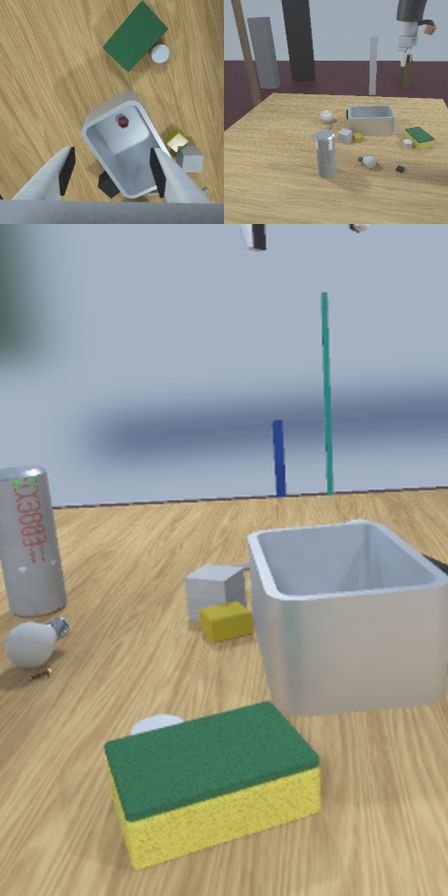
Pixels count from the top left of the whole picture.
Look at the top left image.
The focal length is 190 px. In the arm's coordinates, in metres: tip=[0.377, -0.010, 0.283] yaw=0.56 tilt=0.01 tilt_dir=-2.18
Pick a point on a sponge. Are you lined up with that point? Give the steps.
Sponge: pixel (135, 36)
Where the gripper would land: (115, 82)
Gap right in the image ≈ 0.032 m
Gap up in the image ≈ 0.079 m
Image right, in the arm's axes = (cos(yaw), sin(yaw)) = (cos(0.56), sin(0.56)) = (0.847, 0.531)
Image up, in the arm's axes = (-sin(yaw), cos(yaw)) = (-0.531, 0.847)
Move = gap right * image right + gap up * image up = 0.032 * (0.847, 0.531) + 0.079 * (-0.531, 0.847) = (-0.015, 0.084) m
Target = tip + move = (0.377, -0.010) + (-0.015, 0.084) = (0.362, 0.074) m
Distance to move = sqrt((-0.015)^2 + 0.084^2) = 0.085 m
Lined up (within 0.02 m)? 0.085 >= 0.02, so no
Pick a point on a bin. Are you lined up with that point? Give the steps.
Bin: pixel (124, 143)
Where the gripper would land: (115, 82)
Gap right in the image ≈ 0.022 m
Gap up in the image ≈ -0.126 m
Image right, in the arm's axes = (cos(yaw), sin(yaw)) = (cos(0.56), sin(0.56)) = (0.847, 0.531)
Image up, in the arm's axes = (-sin(yaw), cos(yaw)) = (-0.531, 0.847)
Move = gap right * image right + gap up * image up = 0.022 * (0.847, 0.531) + (-0.126) * (-0.531, 0.847) = (0.086, -0.095) m
Target = tip + move = (0.377, -0.010) + (0.086, -0.095) = (0.463, -0.105) m
Distance to move = sqrt(0.086^2 + (-0.095)^2) = 0.128 m
Lined up (within 0.02 m)? 0.128 >= 0.02, so no
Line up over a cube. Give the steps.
Cube: pixel (190, 159)
Where the gripper would land: (115, 82)
Gap right in the image ≈ 0.148 m
Gap up in the image ≈ -0.137 m
Image right, in the arm's axes = (cos(yaw), sin(yaw)) = (cos(0.56), sin(0.56)) = (0.847, 0.531)
Image up, in the arm's axes = (-sin(yaw), cos(yaw)) = (-0.531, 0.847)
Move = gap right * image right + gap up * image up = 0.148 * (0.847, 0.531) + (-0.137) * (-0.531, 0.847) = (0.198, -0.037) m
Target = tip + move = (0.377, -0.010) + (0.198, -0.037) = (0.575, -0.047) m
Distance to move = sqrt(0.198^2 + (-0.037)^2) = 0.201 m
Lined up to begin with (within 0.02 m)? 0.201 >= 0.02, so no
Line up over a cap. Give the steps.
Cap: pixel (159, 53)
Where the gripper would land: (115, 82)
Gap right in the image ≈ 0.075 m
Gap up in the image ≈ 0.054 m
Image right, in the arm's axes = (cos(yaw), sin(yaw)) = (cos(0.56), sin(0.56)) = (0.847, 0.531)
Image up, in the arm's axes = (-sin(yaw), cos(yaw)) = (-0.531, 0.847)
Move = gap right * image right + gap up * image up = 0.075 * (0.847, 0.531) + 0.054 * (-0.531, 0.847) = (0.035, 0.086) m
Target = tip + move = (0.377, -0.010) + (0.035, 0.086) = (0.412, 0.076) m
Distance to move = sqrt(0.035^2 + 0.086^2) = 0.093 m
Lined up to begin with (within 0.02 m)? 0.093 >= 0.02, so no
